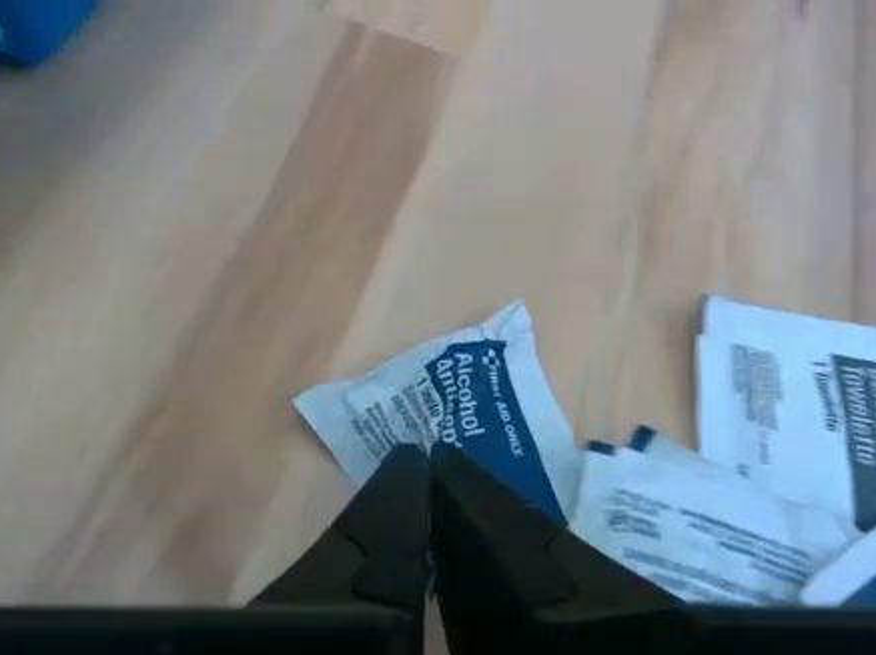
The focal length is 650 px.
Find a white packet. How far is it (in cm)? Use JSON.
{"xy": [460, 391], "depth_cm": 11.8}
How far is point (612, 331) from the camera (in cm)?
12.8
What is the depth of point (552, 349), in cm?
12.5
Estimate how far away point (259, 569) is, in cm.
10.2
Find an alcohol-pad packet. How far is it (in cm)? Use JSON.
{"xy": [696, 529], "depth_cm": 10.9}
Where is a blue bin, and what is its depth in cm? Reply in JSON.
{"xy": [15, 31], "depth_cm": 13.0}
